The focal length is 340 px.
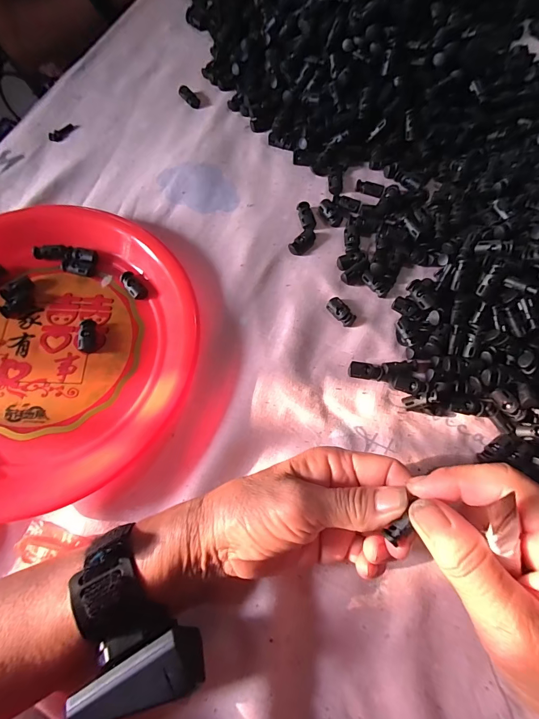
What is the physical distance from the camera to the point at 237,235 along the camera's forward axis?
33.2cm

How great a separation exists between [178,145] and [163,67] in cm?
12.7

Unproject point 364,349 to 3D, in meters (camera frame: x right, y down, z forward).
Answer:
(0.082, -0.009, 0.297)

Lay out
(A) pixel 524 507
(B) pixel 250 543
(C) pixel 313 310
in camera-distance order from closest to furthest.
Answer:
(A) pixel 524 507
(B) pixel 250 543
(C) pixel 313 310

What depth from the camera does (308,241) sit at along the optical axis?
327mm

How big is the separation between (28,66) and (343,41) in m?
0.56

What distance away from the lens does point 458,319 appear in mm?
280

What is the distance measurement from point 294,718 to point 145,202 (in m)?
0.43

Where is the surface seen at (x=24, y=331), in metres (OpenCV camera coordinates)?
(-0.208, -0.024, 0.293)

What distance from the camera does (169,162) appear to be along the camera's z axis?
0.35m

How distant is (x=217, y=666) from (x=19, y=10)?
845mm

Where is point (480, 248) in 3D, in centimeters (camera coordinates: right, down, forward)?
(17.9, -9.4, 29.2)

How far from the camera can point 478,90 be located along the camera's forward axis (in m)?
0.34

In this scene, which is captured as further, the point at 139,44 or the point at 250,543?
the point at 139,44

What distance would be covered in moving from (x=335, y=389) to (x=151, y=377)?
0.15 metres

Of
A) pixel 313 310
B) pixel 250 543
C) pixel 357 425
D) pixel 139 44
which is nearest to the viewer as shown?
pixel 250 543

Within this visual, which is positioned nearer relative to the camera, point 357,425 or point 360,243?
point 357,425

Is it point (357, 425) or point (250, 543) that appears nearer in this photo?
point (250, 543)

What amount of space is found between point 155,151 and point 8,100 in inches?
16.53

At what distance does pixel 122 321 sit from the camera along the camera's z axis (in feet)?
0.99

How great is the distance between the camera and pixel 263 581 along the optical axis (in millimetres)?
239

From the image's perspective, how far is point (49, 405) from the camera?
275 millimetres

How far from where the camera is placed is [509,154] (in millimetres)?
347
